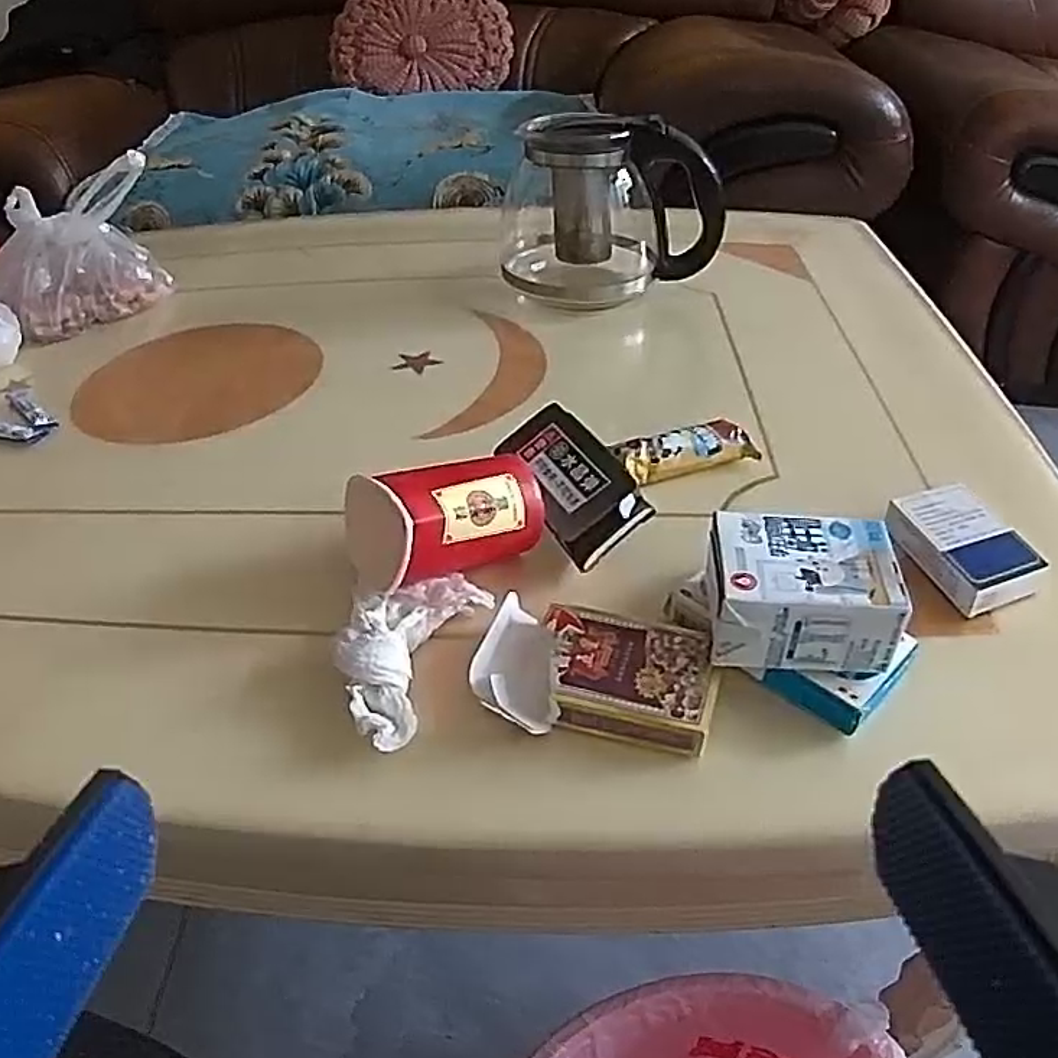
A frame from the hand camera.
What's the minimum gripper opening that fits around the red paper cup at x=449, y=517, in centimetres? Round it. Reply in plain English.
The width across the red paper cup at x=449, y=517 works out to 5 cm.
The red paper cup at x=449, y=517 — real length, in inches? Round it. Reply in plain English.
Along its longest axis, the red paper cup at x=449, y=517 measures 4 in.
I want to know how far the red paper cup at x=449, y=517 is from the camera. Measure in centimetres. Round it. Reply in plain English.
The camera sees the red paper cup at x=449, y=517 at a depth of 42 cm.
